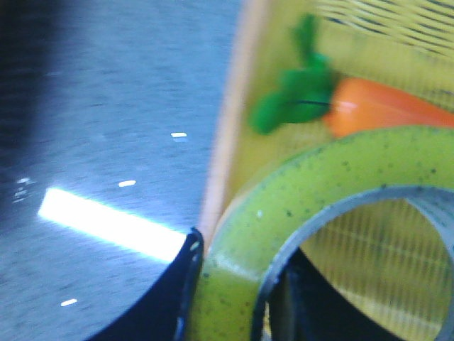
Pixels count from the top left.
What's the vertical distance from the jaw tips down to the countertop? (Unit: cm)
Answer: 13.5 cm
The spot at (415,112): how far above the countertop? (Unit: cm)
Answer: 4.5 cm
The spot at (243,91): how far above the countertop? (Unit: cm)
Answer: 6.7 cm
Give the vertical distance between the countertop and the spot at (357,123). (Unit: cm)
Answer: 4.1 cm
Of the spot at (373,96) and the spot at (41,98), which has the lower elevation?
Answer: the spot at (41,98)
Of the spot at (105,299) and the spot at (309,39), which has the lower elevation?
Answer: the spot at (105,299)
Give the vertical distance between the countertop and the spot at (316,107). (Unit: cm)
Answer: 3.4 cm
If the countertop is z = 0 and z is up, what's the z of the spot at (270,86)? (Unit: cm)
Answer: 5.6 cm
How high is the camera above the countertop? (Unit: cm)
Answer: 25.4 cm
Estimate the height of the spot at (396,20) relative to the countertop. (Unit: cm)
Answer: 2.1 cm
